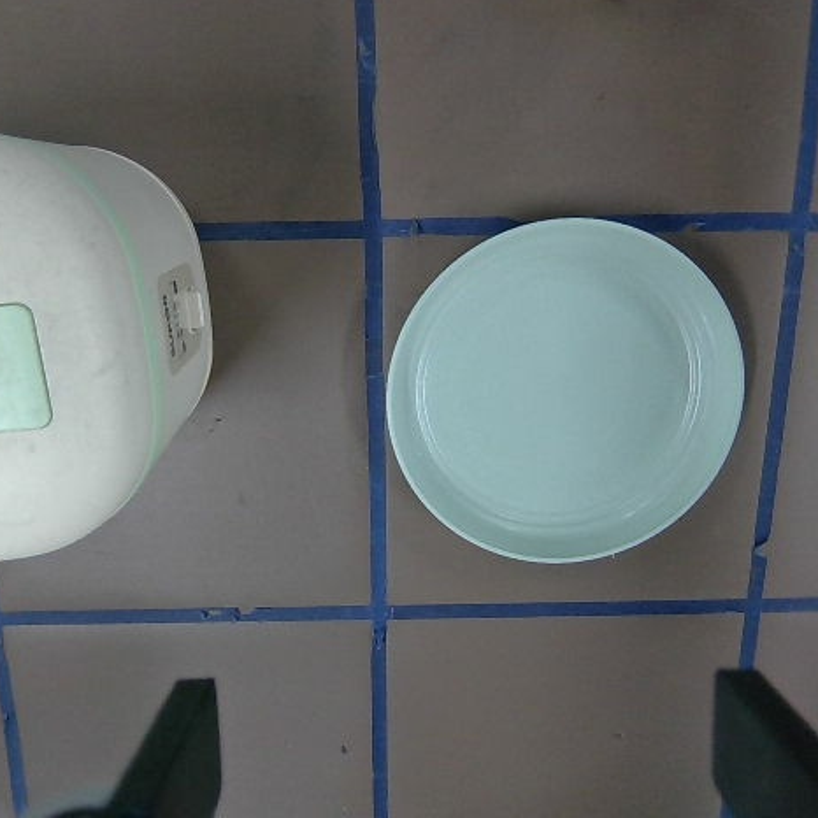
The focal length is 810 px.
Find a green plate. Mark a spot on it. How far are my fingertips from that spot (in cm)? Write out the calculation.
Where the fingertips would meet: at (462, 696), depth ≈ 16.0 cm
Green plate: at (566, 371), depth ≈ 46.7 cm
Forward = object depth - fingertip depth = 46.7 - 16.0 = 30.7 cm
Right of the fingertips ≈ 8.1 cm
Down from the fingertips ≈ -7.2 cm
Straight-line distance = √(forward² + right² + down²) = √(30.7² + 8.1² + (-7.2)²) = 32.6 cm
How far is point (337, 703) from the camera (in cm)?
53.4
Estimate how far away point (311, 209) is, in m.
0.448
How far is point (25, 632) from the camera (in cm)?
51.9
